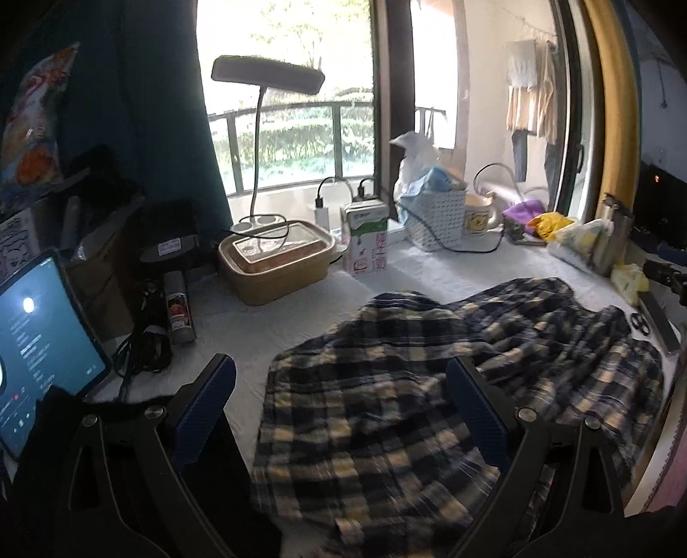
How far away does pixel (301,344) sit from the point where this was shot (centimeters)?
27.6 cm

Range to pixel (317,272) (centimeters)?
38.3 cm

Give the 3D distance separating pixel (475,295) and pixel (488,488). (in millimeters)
255 mm

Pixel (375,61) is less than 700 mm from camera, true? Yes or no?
yes

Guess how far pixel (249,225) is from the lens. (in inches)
16.2 in

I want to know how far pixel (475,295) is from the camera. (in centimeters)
32.9 cm

